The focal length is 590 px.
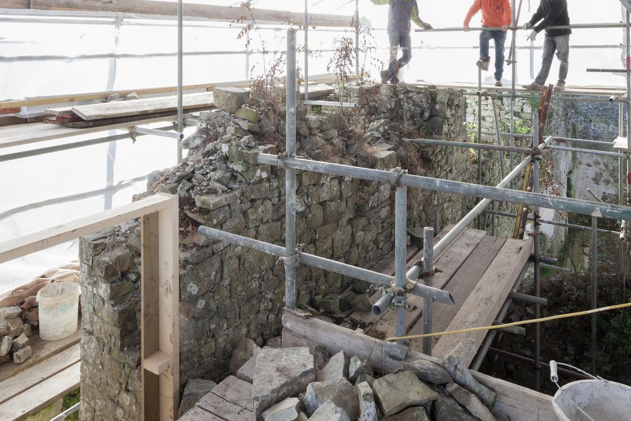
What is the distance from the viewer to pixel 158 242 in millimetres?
3197

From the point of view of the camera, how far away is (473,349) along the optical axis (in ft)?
9.14

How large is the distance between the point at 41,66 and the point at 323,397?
5.13 meters

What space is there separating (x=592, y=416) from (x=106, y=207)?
5917 millimetres

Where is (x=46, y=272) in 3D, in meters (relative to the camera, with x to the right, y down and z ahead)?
(-3.07, 0.71, 6.77)

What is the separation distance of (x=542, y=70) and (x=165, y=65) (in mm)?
5063

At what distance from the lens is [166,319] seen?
3265mm

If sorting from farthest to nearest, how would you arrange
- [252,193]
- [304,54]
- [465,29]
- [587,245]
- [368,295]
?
[587,245] → [465,29] → [304,54] → [368,295] → [252,193]

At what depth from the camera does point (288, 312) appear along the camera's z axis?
315 cm

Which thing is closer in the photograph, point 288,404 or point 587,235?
point 288,404

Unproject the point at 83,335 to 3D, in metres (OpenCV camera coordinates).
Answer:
(-1.67, 0.90, 4.24)

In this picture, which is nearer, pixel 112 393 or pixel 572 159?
pixel 112 393

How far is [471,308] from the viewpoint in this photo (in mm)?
4276

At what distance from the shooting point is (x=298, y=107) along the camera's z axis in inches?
203

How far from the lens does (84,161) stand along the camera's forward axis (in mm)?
6435

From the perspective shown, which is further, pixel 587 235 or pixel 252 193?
pixel 587 235

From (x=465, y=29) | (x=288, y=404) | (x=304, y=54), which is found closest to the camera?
(x=288, y=404)

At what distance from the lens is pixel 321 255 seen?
522cm

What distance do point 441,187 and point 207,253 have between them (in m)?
1.97

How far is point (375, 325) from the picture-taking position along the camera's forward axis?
15.1 ft

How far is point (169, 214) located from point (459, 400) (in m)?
1.77

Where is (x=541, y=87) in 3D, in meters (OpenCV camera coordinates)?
(3.09, -1.68, 8.03)

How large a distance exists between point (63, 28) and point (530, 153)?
4799 millimetres
